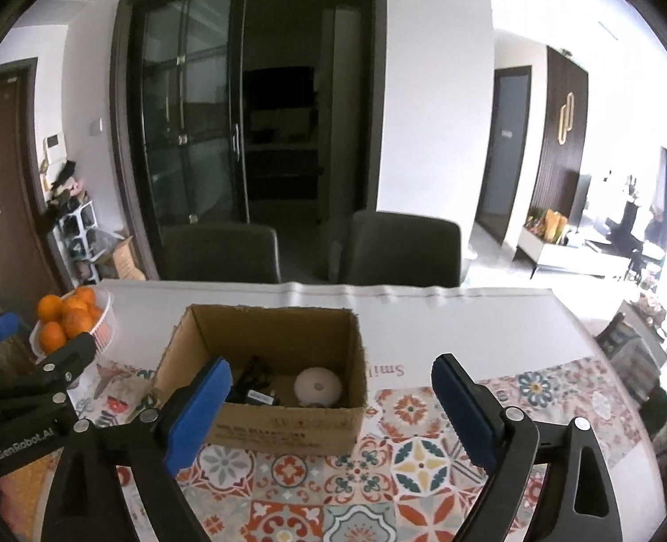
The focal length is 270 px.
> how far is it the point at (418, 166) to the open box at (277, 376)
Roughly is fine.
1247 mm.
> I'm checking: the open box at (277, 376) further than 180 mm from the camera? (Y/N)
Y.
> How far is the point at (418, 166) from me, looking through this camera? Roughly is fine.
1290 mm.
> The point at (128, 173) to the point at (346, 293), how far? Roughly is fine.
1593 mm.
